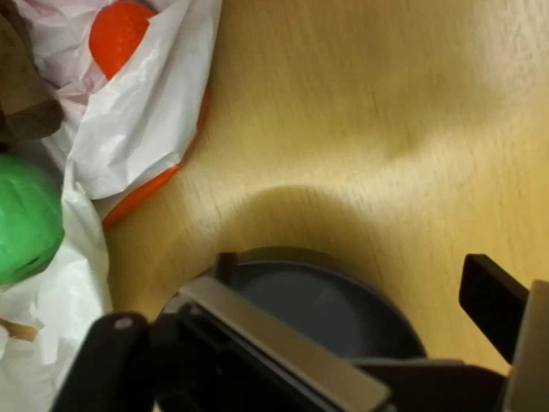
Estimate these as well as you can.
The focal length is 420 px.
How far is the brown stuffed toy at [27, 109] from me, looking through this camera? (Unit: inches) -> 9.5
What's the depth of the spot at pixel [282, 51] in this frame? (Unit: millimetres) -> 253
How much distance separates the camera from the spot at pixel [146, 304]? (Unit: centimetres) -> 32.6
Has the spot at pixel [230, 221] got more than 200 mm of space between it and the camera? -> Yes.
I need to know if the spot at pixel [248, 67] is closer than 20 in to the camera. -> Yes.
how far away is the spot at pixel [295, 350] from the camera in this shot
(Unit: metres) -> 0.088
